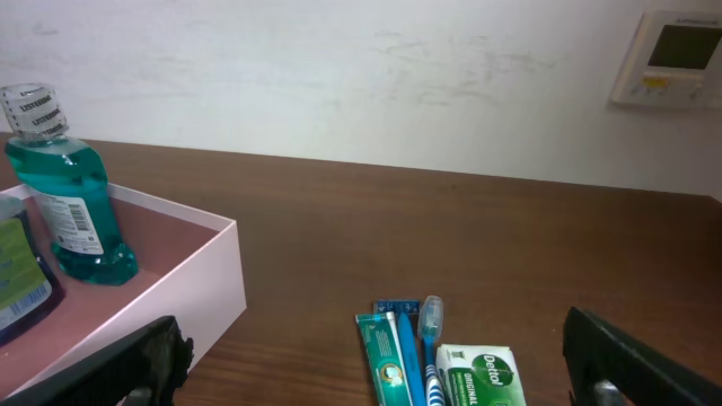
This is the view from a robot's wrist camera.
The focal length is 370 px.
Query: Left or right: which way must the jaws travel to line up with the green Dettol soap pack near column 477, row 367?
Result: To bring the tool in line with the green Dettol soap pack near column 477, row 367, nudge it right.
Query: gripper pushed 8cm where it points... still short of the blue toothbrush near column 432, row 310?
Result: yes
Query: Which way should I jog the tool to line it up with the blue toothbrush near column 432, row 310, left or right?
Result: With respect to the fingers, the blue toothbrush near column 432, row 310 is located on the right.
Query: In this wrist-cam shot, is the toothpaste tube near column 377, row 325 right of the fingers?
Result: yes
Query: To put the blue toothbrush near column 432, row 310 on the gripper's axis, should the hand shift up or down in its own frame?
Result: In the end effector's frame, the vertical direction toward the blue toothbrush near column 432, row 310 is down.
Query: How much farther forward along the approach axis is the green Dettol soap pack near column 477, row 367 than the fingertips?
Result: The forward offset of the green Dettol soap pack near column 477, row 367 from the gripper's fingertips along the approach axis is 11.0cm.
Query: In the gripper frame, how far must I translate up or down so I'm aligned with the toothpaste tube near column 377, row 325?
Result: The gripper's vertical error to the toothpaste tube near column 377, row 325, expressed in its own frame, is 15.0cm down.
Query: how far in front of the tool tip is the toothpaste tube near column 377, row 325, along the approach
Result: Along the tool axis, the toothpaste tube near column 377, row 325 sits beyond the tool tip by 16.3cm.
